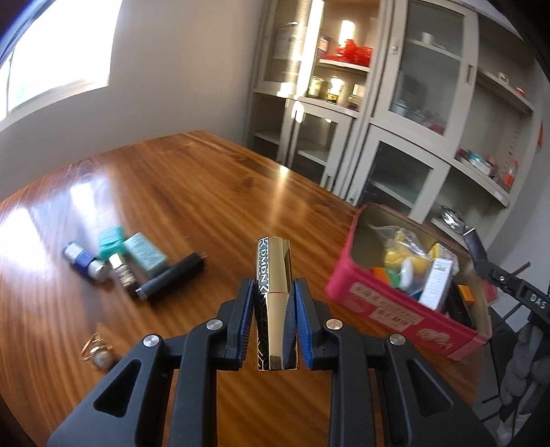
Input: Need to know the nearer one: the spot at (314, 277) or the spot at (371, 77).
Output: the spot at (314, 277)
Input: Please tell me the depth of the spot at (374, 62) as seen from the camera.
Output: 66.5 cm
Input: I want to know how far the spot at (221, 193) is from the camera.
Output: 36.9 cm
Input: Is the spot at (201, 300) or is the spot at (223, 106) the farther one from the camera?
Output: the spot at (223, 106)
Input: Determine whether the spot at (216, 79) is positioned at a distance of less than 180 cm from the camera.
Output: yes
